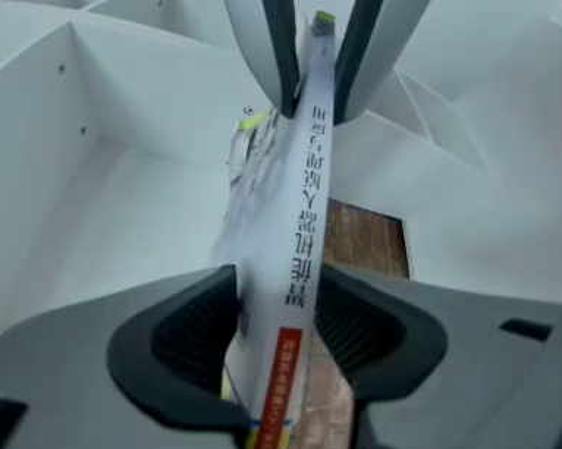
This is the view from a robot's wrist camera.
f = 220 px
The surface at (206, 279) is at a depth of 4.2 in.
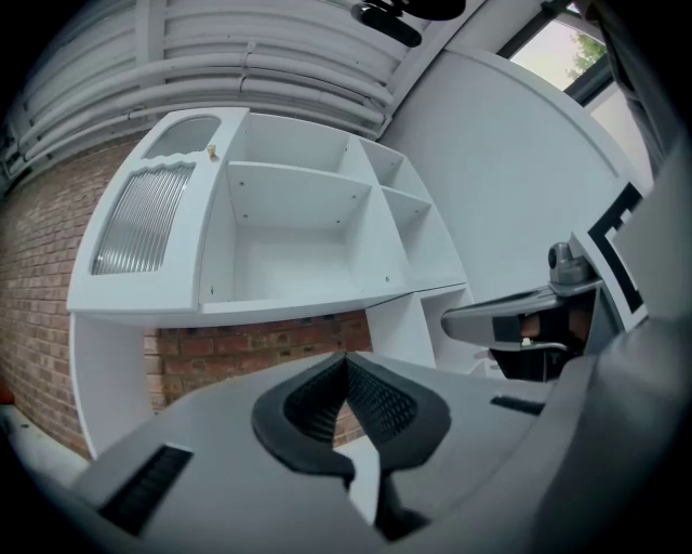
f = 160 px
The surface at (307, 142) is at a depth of 20.6 in.
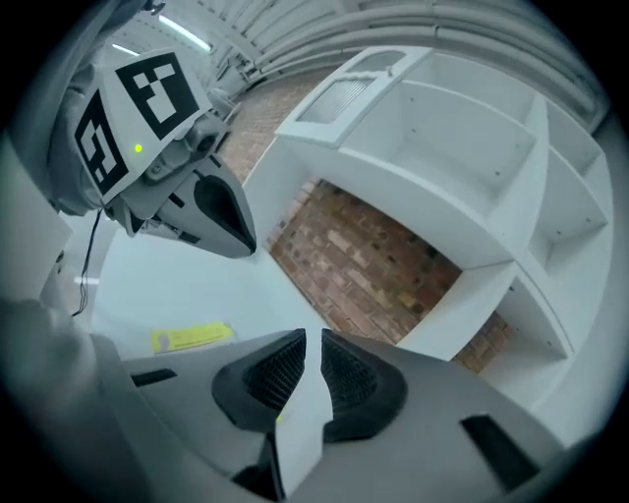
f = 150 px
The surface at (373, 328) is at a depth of 19.0 in.
